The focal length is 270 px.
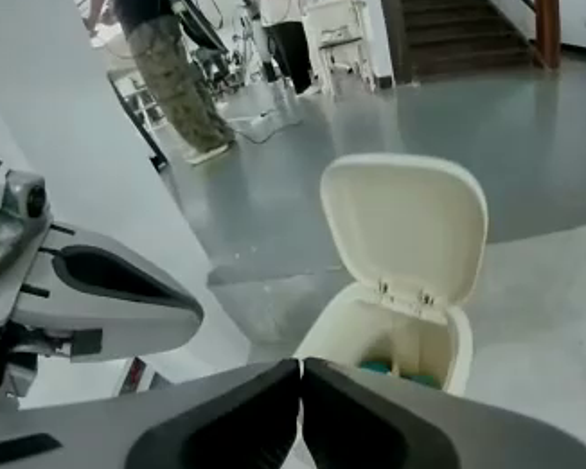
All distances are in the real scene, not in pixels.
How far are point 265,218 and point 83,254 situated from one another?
751mm

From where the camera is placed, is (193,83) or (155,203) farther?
(193,83)

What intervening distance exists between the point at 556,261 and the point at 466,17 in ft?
8.907

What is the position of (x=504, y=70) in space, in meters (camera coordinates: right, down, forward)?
(1.688, -1.303, 1.591)

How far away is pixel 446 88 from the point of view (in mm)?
1499

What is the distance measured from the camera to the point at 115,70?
1374 mm

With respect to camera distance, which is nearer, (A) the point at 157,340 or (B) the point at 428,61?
(A) the point at 157,340

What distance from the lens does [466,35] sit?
1.789m

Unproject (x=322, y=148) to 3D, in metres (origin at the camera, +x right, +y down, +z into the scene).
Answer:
(0.138, -0.406, 1.225)

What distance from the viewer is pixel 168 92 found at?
133.3 cm

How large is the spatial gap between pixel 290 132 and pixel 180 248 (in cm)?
112.9

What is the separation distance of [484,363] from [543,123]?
1071mm

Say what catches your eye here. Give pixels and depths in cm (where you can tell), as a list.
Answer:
- stairs [459,2]: 190.3 cm
- bin [389,336]

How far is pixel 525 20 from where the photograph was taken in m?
2.524

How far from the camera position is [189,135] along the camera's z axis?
1.524m

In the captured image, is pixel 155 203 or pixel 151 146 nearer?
pixel 155 203

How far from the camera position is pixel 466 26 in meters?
1.813

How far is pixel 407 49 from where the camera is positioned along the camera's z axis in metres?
1.665
